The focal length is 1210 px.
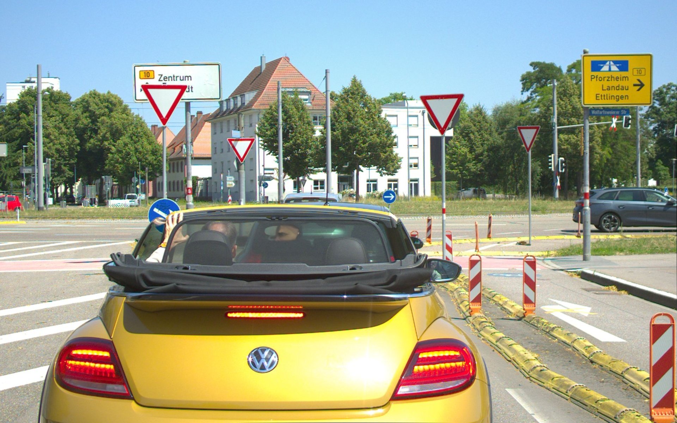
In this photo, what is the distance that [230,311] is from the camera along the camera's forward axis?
442cm

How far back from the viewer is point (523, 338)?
12805 millimetres

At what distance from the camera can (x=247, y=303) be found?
185 inches

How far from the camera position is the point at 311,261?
18.8 ft

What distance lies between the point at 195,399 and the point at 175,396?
0.24 feet

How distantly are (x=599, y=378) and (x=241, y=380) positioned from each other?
622 cm

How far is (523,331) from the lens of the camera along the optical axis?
44.4ft

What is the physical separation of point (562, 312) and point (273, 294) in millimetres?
11221

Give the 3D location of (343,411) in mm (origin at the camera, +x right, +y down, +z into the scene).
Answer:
(27, 729, 4330)

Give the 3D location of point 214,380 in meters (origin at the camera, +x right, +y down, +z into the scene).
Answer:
(-0.44, 0.62, 4.36)

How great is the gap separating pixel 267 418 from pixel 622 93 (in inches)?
883

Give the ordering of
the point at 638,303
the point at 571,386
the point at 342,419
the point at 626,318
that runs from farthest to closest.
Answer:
the point at 638,303 → the point at 626,318 → the point at 571,386 → the point at 342,419

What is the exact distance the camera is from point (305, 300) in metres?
4.70

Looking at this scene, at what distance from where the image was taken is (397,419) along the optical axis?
4330mm

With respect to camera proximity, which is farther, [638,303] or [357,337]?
[638,303]

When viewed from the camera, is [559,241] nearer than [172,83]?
No

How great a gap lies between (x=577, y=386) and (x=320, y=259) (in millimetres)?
4089

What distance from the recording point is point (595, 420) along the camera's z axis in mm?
8127

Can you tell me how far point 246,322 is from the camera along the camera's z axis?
14.8 feet

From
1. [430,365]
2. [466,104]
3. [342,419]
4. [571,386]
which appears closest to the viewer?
[342,419]

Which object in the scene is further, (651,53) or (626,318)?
(651,53)

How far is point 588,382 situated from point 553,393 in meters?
0.68

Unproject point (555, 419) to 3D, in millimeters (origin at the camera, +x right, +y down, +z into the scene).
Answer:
(1478, 1426, 8157)
